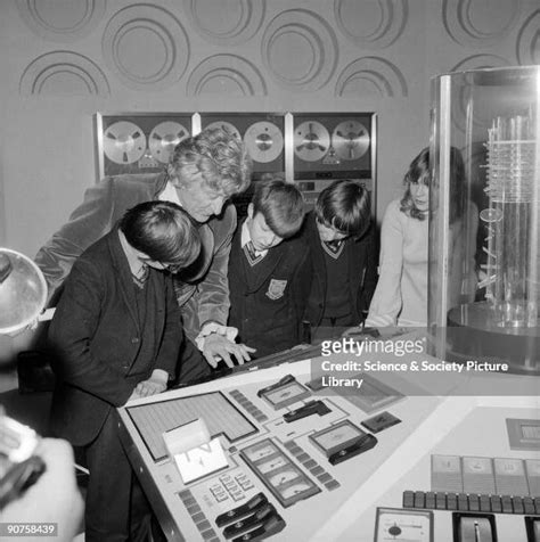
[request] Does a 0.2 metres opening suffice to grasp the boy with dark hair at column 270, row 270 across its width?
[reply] No.
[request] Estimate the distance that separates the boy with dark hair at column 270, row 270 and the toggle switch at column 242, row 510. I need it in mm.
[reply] About 1515 millimetres.
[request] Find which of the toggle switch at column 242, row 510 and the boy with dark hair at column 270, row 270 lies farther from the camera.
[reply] The boy with dark hair.
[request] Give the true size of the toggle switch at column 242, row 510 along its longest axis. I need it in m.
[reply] About 0.160 metres.
